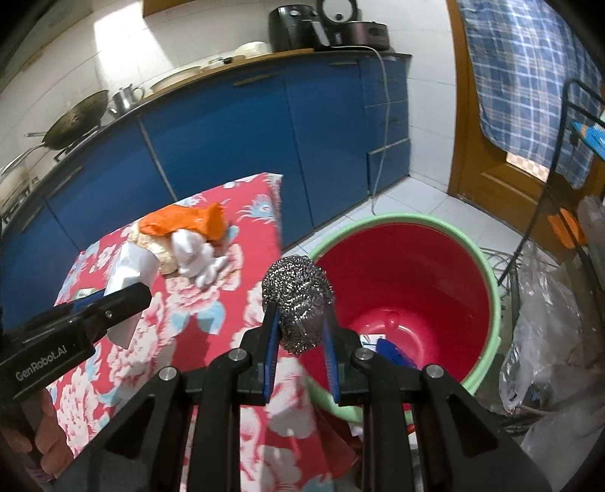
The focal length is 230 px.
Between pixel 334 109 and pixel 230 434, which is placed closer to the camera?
pixel 230 434

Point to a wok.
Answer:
(73, 119)

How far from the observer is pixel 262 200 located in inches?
13.69

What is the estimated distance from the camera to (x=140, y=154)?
50.5cm

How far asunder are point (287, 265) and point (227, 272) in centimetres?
14.5

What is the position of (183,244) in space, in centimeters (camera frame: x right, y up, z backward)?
(-11.7, 0.6, -21.0)

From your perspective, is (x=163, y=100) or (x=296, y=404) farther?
(x=163, y=100)

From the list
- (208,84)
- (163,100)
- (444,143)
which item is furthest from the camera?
(444,143)

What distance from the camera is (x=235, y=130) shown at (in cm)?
63.7

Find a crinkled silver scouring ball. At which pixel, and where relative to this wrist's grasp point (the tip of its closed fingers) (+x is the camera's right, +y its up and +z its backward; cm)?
[297, 299], offset (-0.3, 1.2, 1.3)

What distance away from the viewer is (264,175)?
16.46 inches

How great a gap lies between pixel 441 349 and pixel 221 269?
377 millimetres

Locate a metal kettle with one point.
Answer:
(126,97)

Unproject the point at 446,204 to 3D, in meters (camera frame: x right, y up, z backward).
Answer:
(0.808, 0.257, -1.093)

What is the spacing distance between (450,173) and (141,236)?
54.63 inches

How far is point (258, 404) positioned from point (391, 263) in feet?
1.034

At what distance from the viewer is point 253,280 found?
0.783 ft

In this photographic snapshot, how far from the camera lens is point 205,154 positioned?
2.056 feet

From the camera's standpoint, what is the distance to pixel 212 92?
52.8 cm

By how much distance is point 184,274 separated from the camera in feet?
0.786
